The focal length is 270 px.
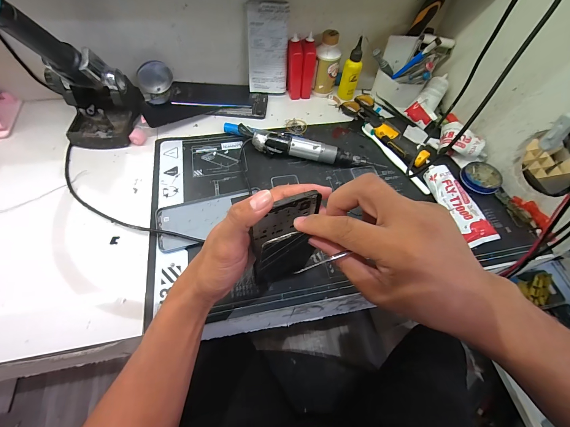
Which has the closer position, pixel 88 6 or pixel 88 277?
pixel 88 277

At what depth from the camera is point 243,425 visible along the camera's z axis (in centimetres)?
44.7

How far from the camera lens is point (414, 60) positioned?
52.4cm

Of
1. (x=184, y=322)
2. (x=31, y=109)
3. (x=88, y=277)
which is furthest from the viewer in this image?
(x=31, y=109)

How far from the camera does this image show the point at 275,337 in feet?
3.389

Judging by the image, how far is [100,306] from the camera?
0.336 m

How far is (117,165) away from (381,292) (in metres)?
0.465

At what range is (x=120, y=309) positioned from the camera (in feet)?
1.100

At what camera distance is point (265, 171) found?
46.4 centimetres

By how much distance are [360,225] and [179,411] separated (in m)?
0.265

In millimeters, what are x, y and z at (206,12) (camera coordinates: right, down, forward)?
(-142, -364, 482)

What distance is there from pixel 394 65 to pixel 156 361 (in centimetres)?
65.4

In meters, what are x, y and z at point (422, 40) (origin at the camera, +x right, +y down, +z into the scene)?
(0.266, -0.335, 0.517)

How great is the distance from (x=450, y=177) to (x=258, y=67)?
41.5 cm

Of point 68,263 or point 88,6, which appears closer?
point 68,263

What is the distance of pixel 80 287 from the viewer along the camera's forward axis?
0.347 m

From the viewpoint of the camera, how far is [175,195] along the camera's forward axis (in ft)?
1.416

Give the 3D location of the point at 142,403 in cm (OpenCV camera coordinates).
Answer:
(-12.9, 17.3, 24.3)

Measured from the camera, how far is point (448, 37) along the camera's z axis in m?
0.543

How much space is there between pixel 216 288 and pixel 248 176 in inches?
9.57

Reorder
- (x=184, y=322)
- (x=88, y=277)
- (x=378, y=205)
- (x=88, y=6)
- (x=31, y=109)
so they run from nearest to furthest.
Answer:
(x=378, y=205) → (x=184, y=322) → (x=88, y=277) → (x=88, y=6) → (x=31, y=109)

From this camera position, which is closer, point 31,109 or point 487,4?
point 487,4

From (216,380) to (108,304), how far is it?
236 millimetres
